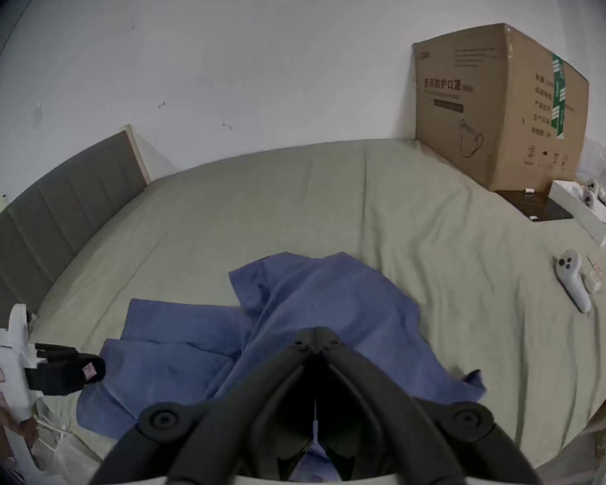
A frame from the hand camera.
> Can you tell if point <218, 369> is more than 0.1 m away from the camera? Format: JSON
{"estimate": true}
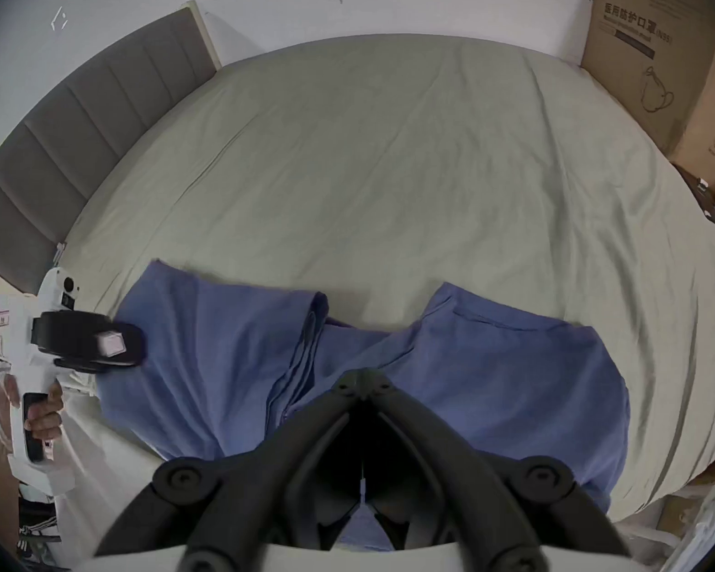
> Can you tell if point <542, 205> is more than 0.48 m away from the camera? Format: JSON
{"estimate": false}
